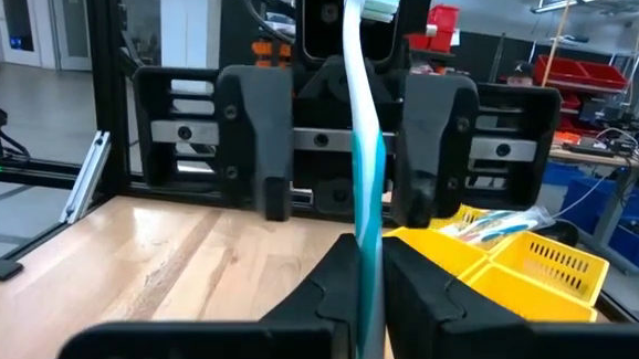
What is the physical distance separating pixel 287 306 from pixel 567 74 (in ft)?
14.57

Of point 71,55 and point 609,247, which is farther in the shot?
point 71,55

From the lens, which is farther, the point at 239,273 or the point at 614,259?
the point at 614,259

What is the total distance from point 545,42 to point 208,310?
4888mm

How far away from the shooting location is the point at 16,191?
2261 mm

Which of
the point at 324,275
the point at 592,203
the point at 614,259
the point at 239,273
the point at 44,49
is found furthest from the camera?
the point at 44,49

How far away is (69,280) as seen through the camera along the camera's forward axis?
39.3 centimetres

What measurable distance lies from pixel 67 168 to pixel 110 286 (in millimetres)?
349

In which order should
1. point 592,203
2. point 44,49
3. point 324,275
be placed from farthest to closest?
point 44,49, point 592,203, point 324,275

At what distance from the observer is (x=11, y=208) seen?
6.825ft

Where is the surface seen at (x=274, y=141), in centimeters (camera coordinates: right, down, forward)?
(-1.6, -1.3, 12.9)

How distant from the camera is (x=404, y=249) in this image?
9.1 centimetres

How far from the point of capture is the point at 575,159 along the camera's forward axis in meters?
2.06

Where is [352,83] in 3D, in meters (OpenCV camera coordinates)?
(0.011, -0.031, 0.115)

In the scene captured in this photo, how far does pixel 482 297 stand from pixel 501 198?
125mm

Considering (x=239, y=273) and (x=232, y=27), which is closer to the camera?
(x=239, y=273)

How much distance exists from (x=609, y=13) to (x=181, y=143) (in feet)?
17.96

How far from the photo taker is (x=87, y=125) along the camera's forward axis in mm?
3486

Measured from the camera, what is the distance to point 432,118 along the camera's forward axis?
0.453ft

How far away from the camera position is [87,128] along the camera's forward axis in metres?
3.41

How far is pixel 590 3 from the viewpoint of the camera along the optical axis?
157.01 inches

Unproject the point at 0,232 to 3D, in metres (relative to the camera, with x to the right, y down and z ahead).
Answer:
(-1.624, 0.271, 1.850)

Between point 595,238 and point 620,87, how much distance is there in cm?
189.1
